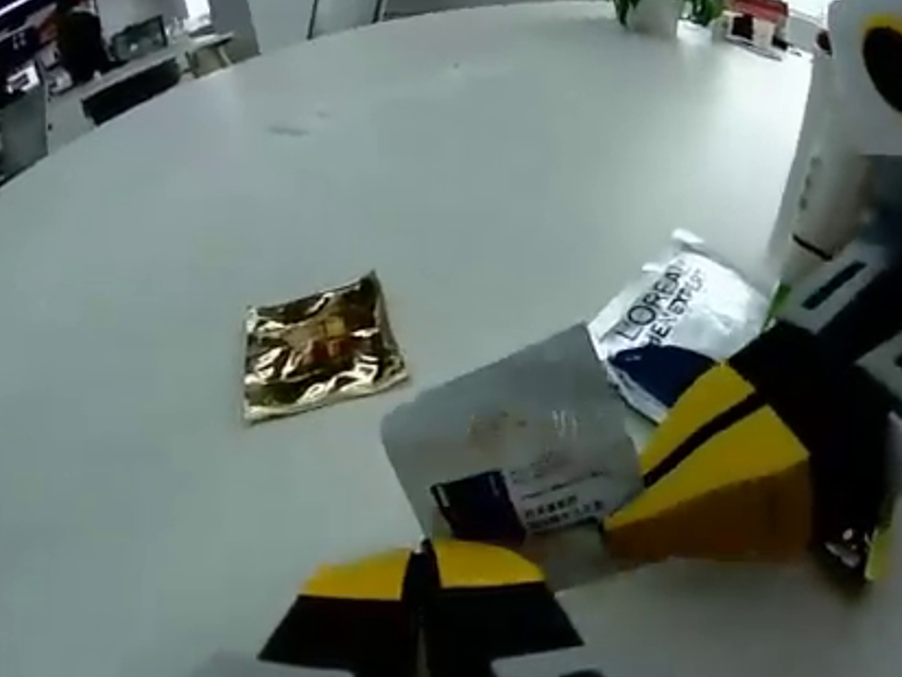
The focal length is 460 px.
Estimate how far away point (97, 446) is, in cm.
16.1
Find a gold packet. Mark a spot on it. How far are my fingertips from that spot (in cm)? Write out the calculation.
Where the fingertips would meet: at (397, 508), depth ~ 12.4 cm
Gold packet: at (322, 348), depth ~ 18.6 cm
Forward = object depth - fingertip depth = 18.6 - 12.4 = 6.2 cm
Right of the fingertips ~ -3.2 cm
Down from the fingertips ~ -4.3 cm
Total distance = sqrt(forward**2 + right**2 + down**2) = sqrt(6.2**2 + (-3.2)**2 + (-4.3)**2) = 8.2 cm
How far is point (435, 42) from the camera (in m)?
0.636
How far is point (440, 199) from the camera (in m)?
0.259
